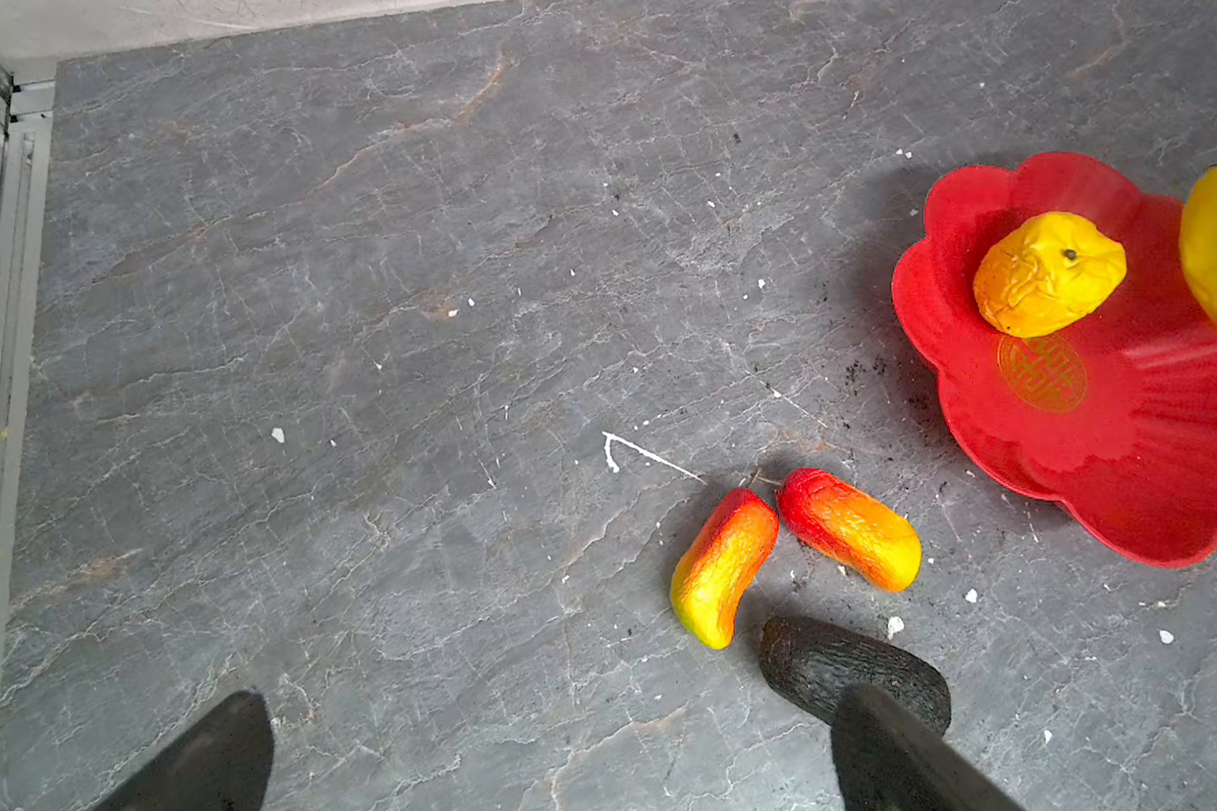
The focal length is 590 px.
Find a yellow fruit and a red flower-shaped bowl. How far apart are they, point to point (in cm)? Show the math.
Yellow fruit: at (1047, 276), depth ≈ 35.4 cm
Red flower-shaped bowl: at (1117, 417), depth ≈ 37.9 cm
Offset in the image plane ≈ 10.4 cm
Depth offset = 37.9 - 35.4 = 2.5 cm
Straight-line distance = sqrt(offset in the image plane^2 + depth offset^2) = sqrt(10.4^2 + 2.5^2) = 10.7 cm
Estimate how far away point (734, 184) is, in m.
0.444
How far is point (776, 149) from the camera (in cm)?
45.7
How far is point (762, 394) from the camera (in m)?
0.383
